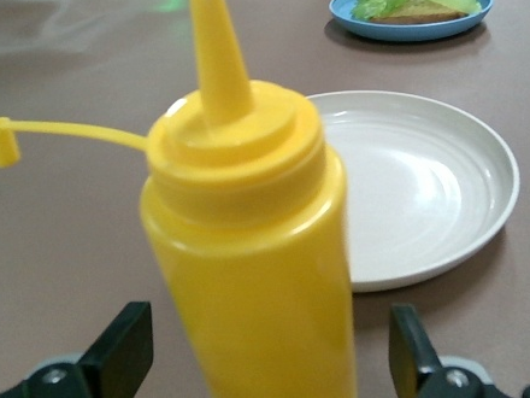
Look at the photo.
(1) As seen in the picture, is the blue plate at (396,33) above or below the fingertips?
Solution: Above
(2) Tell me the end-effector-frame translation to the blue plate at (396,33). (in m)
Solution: right by 0.115, then up by 0.145, then forward by 0.366
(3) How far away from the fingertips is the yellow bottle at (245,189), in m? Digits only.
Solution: 0.096
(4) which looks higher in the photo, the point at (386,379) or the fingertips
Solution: The fingertips
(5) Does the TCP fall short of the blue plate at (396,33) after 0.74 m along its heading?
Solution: No
